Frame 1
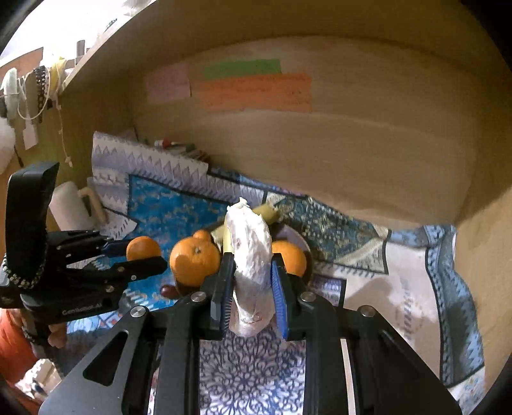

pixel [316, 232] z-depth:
33.9 cm.
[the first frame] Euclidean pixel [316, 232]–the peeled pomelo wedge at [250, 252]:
25.8 cm.
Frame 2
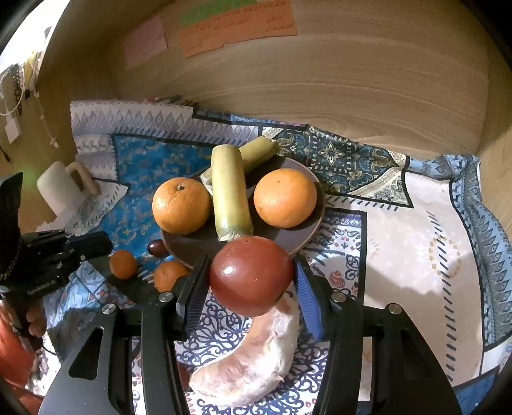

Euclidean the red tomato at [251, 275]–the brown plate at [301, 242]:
8.3 cm.
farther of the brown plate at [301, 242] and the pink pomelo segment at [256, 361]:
The brown plate.
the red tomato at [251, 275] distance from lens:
9.8 cm.
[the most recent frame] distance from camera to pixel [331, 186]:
25.0 cm.
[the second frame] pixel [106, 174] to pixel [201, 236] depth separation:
10.6 cm.
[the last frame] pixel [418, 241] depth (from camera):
15.5 cm.
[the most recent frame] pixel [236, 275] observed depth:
9.9 cm.
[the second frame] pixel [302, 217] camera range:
17.9 cm.
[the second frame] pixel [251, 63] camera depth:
24.1 cm.
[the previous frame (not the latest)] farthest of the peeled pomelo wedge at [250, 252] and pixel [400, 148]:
Pixel [400, 148].
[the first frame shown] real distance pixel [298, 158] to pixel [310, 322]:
29.4 cm.
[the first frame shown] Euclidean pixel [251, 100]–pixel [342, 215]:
24.6 cm.
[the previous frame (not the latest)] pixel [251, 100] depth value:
29.8 cm.
